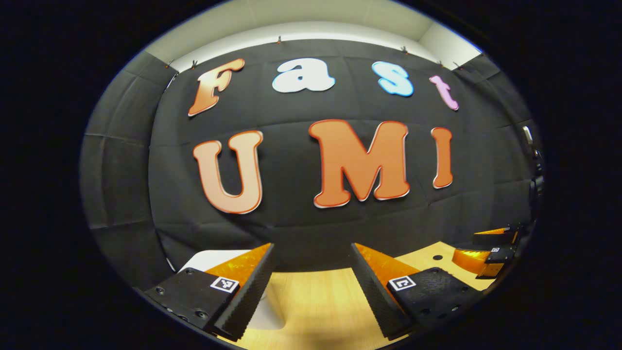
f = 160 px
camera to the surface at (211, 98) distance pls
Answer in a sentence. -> Along the camera's viewing axis, the surface at (211, 98) is 49.8 cm out.
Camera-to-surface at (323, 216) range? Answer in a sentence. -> In this image, the depth of the surface at (323, 216) is roughly 53.0 cm.
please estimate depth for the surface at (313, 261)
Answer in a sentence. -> Along the camera's viewing axis, the surface at (313, 261) is 56.2 cm out.
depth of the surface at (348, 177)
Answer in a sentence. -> Looking through the camera, the surface at (348, 177) is about 51.0 cm away.
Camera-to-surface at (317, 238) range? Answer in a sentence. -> Measured from the camera, the surface at (317, 238) is 54.3 cm away.
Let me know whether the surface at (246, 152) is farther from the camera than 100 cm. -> No
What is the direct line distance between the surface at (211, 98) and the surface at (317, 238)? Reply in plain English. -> Straight-line distance, the surface at (211, 98) to the surface at (317, 238): 80.6 cm.
